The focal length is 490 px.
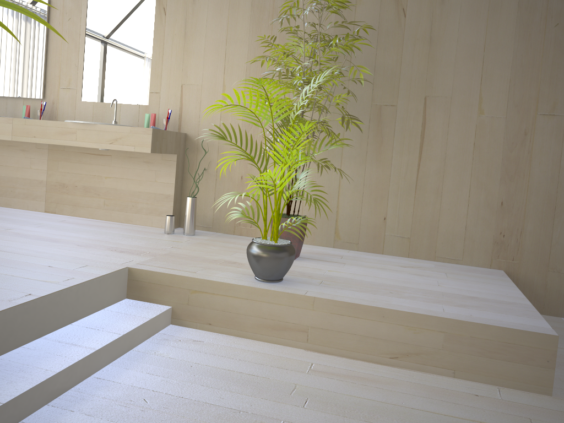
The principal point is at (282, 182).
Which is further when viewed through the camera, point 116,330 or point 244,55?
point 244,55

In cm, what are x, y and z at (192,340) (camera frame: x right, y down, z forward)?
(-43, 76, 235)

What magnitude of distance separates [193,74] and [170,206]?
1082mm

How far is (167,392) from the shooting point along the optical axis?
6.00 feet

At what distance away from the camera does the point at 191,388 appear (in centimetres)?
188

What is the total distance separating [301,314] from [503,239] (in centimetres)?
177

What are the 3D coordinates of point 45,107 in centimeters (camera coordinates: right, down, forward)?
(-209, -66, 431)

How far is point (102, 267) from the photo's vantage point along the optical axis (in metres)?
2.53

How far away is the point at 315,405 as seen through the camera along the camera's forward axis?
183 centimetres

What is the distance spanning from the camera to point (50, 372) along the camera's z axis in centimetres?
172

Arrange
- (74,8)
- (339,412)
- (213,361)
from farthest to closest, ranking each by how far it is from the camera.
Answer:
(74,8), (213,361), (339,412)

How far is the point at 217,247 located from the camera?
3335 mm

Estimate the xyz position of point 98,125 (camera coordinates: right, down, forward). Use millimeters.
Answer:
(-1338, -412, 3561)

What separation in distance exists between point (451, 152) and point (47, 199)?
3304 mm

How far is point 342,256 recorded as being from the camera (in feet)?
11.0

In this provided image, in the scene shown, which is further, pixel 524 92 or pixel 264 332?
pixel 524 92

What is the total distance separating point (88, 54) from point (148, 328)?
2.79m

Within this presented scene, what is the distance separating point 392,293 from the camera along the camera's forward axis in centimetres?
252

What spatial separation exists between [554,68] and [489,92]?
1.41 feet

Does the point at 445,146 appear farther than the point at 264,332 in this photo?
Yes

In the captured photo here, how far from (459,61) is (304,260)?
68.9 inches

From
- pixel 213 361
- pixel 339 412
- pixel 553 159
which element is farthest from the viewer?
pixel 553 159

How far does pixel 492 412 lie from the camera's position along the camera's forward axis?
189cm
